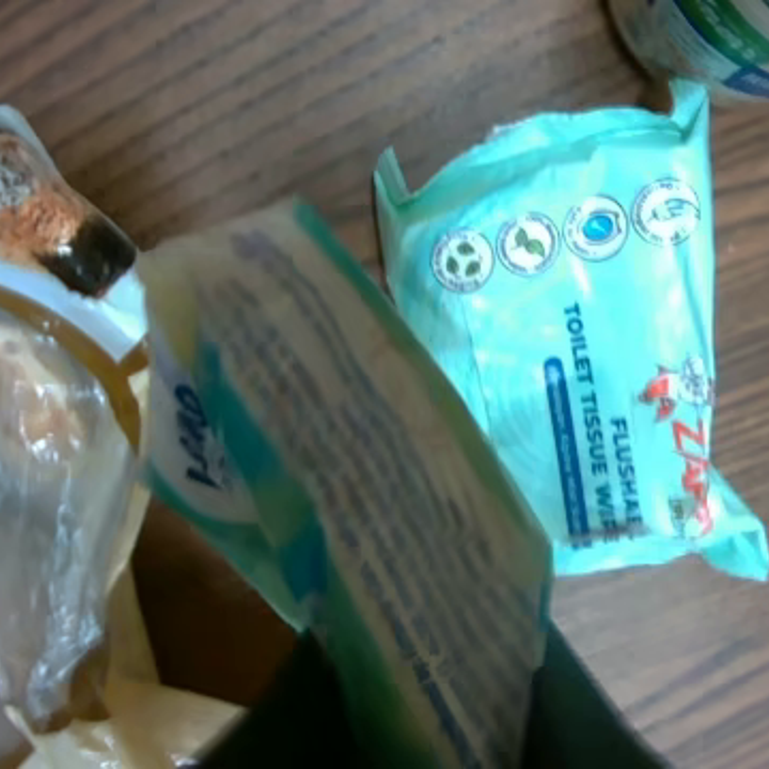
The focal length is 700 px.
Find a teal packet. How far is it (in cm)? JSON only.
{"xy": [550, 242], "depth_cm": 15.6}
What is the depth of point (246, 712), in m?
0.062
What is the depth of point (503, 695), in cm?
7.3
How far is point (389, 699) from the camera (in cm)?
7.4
